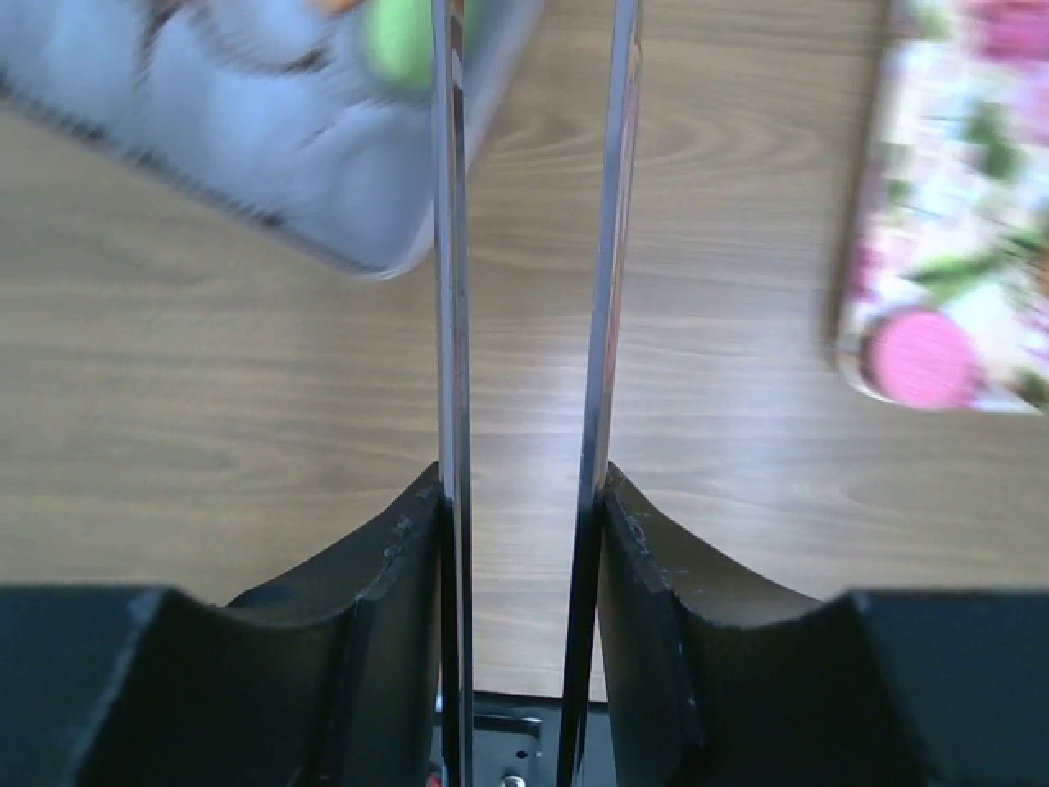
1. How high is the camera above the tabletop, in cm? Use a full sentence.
The camera is 30.0 centimeters above the tabletop.
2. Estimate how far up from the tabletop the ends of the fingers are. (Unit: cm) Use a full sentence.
The tool tip's height over the tabletop is 16.1 centimeters.
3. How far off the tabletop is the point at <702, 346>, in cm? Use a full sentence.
The point at <702, 346> is 0.0 centimeters above the tabletop.
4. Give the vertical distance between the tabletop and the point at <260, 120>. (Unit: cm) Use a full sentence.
The point at <260, 120> is 2.9 centimeters above the tabletop.
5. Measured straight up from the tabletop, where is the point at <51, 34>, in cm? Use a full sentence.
Relative to the tabletop, the height of the point at <51, 34> is 2.6 centimeters.
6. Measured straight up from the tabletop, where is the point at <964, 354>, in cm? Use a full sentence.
Relative to the tabletop, the height of the point at <964, 354> is 1.6 centimeters.
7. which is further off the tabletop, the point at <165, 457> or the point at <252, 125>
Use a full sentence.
Of the point at <165, 457> and the point at <252, 125>, the point at <252, 125> is higher.
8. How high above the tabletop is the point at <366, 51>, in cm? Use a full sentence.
The point at <366, 51> is 2.8 centimeters above the tabletop.
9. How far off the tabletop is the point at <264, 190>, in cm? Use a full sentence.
The point at <264, 190> is 3.0 centimeters above the tabletop.
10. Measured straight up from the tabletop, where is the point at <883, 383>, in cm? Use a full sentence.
Measured up from the tabletop, the point at <883, 383> is at 2.2 centimeters.
